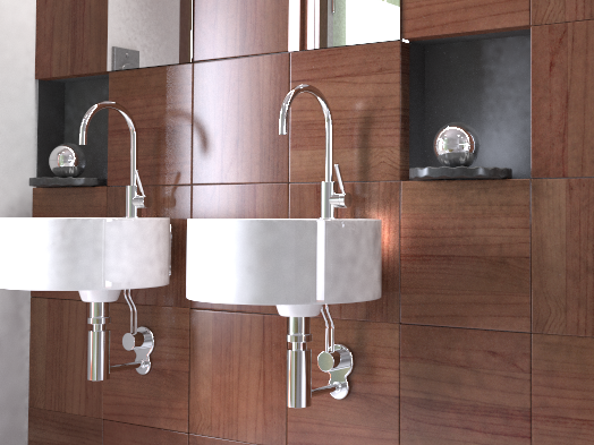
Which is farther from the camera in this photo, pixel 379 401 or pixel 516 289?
pixel 379 401

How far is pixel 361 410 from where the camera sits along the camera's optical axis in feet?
7.55

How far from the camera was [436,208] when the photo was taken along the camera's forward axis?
218cm

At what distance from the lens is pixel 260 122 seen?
97.7 inches

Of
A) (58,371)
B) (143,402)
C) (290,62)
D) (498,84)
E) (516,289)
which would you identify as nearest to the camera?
(516,289)

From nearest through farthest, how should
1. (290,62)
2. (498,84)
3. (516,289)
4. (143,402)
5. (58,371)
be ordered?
(516,289), (498,84), (290,62), (143,402), (58,371)

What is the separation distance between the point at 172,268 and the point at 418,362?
0.77 meters

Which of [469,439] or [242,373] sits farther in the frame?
[242,373]

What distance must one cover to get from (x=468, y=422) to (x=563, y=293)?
0.36 metres

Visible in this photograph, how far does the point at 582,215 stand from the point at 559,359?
0.97ft

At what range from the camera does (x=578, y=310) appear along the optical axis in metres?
1.98

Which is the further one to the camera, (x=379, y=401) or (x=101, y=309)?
(x=101, y=309)

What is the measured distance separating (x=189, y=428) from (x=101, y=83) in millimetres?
1055

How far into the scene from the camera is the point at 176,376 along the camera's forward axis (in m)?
2.65

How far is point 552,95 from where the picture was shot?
2013mm

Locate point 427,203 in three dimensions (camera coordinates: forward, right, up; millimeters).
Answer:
(2194, 288, 42)

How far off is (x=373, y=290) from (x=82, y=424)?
1168 millimetres

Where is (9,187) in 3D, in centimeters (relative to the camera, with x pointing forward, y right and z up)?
(294, -82, 10)

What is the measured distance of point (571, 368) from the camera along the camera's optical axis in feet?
6.54

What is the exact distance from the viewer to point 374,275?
2081mm

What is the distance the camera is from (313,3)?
7.80 feet

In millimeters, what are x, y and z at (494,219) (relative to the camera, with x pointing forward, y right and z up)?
(2094, 416, 7)

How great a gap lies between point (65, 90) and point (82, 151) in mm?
311
